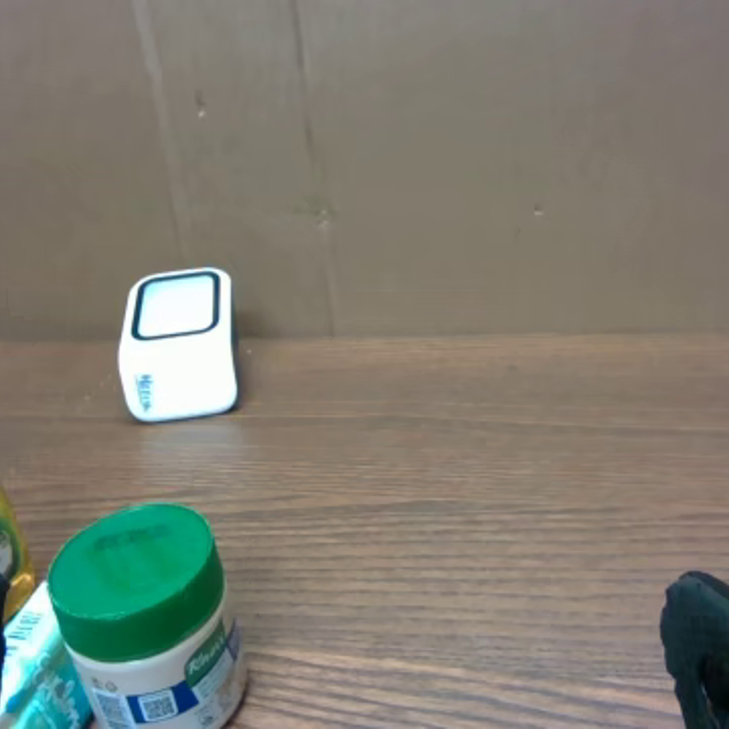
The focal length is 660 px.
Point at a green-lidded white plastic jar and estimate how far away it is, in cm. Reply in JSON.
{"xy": [138, 580], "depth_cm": 25.1}
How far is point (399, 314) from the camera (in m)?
0.636
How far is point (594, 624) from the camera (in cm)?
31.1
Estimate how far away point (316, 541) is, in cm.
38.5
